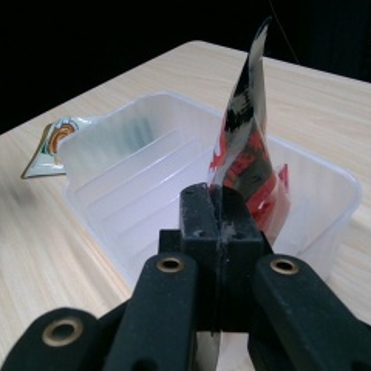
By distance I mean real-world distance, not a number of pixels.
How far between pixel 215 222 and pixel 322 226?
19.5 centimetres

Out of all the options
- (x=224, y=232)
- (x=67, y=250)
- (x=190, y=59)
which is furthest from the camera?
(x=190, y=59)

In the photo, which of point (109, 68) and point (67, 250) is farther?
point (109, 68)

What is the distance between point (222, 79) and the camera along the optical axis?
54.0 cm

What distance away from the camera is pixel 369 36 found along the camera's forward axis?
1.281 meters

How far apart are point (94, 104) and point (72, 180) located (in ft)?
0.906

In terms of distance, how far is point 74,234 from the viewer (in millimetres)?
347

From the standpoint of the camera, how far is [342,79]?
47.2 centimetres

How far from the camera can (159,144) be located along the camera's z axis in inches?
13.04

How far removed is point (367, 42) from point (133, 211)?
4.474ft

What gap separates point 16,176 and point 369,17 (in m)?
1.316

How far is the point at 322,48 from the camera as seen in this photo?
4.508ft

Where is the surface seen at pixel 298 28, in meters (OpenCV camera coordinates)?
(0.468, -0.648, 1.398)

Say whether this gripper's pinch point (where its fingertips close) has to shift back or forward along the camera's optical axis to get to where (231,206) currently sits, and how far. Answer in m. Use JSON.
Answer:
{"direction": "back", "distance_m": 0.022}

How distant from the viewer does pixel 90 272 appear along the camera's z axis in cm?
30.7

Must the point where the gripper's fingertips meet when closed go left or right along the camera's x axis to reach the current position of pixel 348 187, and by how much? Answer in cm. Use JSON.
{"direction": "right", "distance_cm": 9.7}

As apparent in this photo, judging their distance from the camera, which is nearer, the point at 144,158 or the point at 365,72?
the point at 144,158

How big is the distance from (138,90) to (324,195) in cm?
41.0

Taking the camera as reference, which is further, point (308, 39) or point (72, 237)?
point (308, 39)

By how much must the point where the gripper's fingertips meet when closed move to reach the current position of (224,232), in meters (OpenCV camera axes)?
(0.004, 0.004, -0.035)

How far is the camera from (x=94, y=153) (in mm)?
332

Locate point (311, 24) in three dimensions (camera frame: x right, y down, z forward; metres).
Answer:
(0.501, -0.644, 1.349)

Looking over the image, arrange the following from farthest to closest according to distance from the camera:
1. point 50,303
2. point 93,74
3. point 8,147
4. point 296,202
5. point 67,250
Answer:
point 93,74
point 8,147
point 67,250
point 50,303
point 296,202

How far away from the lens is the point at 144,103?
1.126ft

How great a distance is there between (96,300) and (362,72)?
1427 millimetres

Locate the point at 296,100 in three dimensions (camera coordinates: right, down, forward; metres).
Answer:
(0.147, -0.113, 0.454)

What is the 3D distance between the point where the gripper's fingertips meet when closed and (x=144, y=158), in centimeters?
21.4
